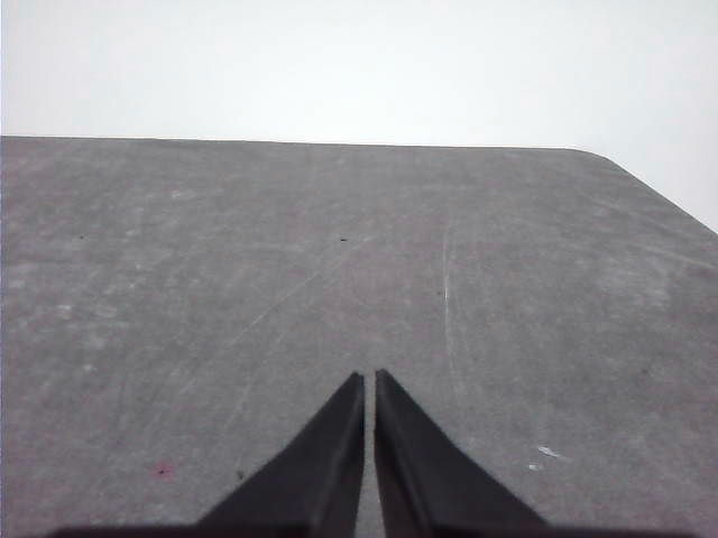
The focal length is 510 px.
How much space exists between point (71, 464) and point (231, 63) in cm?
52.4

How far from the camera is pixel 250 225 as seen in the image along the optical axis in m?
0.474

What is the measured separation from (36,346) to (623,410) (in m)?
0.354

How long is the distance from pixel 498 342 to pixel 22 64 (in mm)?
655

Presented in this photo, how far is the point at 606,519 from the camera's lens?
0.766 feet

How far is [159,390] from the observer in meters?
0.289

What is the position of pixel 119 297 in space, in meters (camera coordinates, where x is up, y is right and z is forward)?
(-0.022, -0.178, 0.365)

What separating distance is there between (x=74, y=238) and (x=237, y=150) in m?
0.270

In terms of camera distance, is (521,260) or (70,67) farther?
(70,67)

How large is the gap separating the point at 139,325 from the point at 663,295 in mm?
391

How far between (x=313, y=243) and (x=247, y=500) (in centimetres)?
38.4

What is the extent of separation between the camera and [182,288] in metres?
0.378

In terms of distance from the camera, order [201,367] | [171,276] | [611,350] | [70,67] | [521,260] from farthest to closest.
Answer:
[70,67]
[521,260]
[171,276]
[611,350]
[201,367]

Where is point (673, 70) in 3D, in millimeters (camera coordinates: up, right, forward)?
(257, 397, 662)

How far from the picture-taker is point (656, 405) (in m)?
0.298

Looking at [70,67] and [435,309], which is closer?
[435,309]

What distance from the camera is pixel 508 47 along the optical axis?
25.23 inches

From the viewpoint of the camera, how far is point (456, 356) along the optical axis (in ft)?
1.072

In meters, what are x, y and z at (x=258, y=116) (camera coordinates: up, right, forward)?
(0.200, -0.145, 0.670)

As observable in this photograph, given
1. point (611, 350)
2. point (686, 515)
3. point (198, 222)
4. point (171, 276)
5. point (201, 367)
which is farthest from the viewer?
point (198, 222)

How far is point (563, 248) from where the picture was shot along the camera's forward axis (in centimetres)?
46.6

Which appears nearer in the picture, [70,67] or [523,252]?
[523,252]

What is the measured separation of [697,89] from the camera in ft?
2.216
